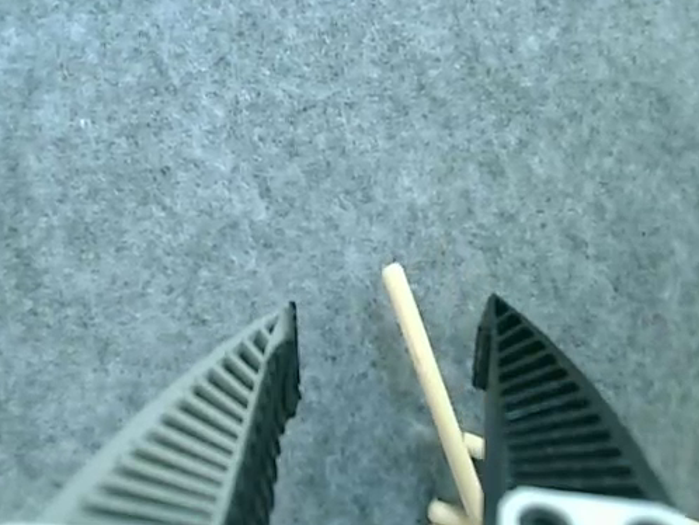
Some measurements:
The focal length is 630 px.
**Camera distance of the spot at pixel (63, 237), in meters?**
0.155

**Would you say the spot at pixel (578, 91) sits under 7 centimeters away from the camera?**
nope

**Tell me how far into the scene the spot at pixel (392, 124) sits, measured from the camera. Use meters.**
0.164

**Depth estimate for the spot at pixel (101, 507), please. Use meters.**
0.082

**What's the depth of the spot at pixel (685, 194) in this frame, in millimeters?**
172

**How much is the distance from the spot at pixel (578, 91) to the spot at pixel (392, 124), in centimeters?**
5.3

